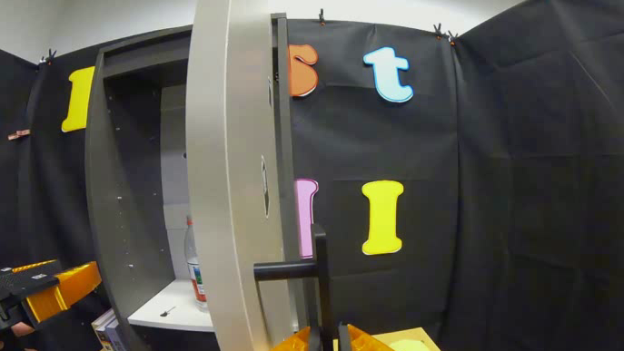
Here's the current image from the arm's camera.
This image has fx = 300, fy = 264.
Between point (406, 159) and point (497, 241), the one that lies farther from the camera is point (406, 159).
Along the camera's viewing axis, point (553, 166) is 55.0 centimeters out.
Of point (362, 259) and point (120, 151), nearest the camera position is point (120, 151).
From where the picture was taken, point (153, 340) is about 42.8 centimeters away.
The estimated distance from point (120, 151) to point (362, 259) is 80.6 centimeters.
